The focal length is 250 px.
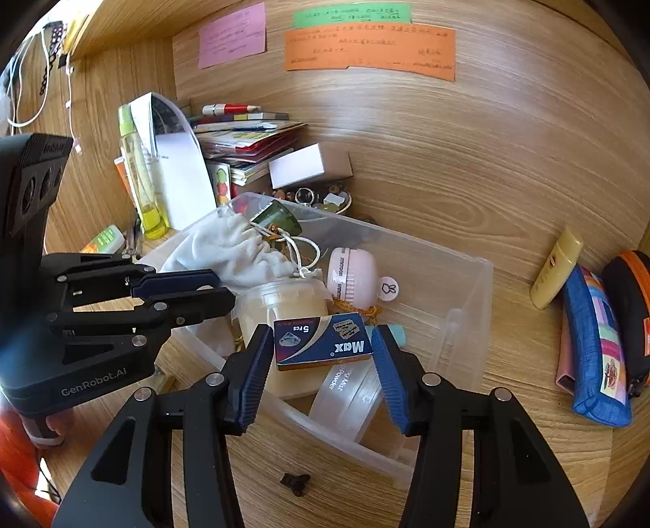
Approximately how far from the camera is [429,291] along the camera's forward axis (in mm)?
209

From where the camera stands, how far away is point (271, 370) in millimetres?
125

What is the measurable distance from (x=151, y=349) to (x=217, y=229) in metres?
0.100

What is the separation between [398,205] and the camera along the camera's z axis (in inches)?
11.80

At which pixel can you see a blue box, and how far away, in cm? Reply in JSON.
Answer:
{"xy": [323, 343], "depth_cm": 11.8}

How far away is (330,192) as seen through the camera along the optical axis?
0.285 meters

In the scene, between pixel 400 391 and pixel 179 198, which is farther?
pixel 179 198

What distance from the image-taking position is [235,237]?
163mm

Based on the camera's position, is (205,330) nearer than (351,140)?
Yes

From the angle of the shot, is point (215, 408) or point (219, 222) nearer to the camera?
point (215, 408)

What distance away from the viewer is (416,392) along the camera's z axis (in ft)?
0.235

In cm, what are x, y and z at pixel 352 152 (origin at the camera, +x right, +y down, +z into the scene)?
(3.4, -13.8, 28.9)

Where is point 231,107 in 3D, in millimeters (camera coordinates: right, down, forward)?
(-126, -216, 279)

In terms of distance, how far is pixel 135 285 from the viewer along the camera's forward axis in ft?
0.393

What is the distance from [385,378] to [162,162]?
37.2cm

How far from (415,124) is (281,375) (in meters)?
0.269

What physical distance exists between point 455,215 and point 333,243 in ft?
0.516

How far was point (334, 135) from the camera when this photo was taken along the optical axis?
0.286 meters
